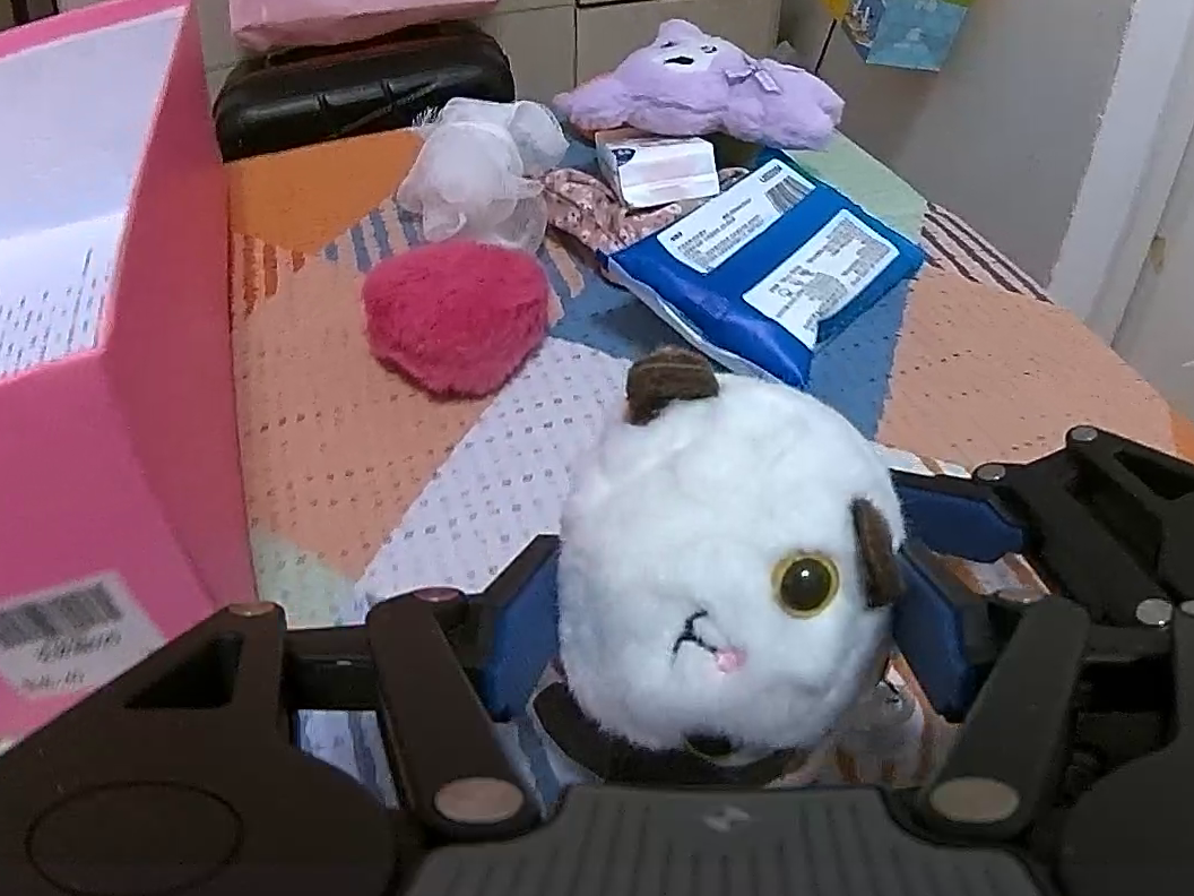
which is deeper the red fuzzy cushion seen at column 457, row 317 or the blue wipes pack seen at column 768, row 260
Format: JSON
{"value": "blue wipes pack"}
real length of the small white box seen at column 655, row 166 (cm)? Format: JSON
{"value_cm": 5}
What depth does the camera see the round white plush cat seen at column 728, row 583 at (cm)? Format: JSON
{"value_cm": 13}
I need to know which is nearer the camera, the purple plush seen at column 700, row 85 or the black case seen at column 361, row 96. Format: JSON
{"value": "purple plush"}
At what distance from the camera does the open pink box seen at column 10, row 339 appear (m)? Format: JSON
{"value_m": 0.26}
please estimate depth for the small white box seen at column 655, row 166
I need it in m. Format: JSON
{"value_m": 0.34}
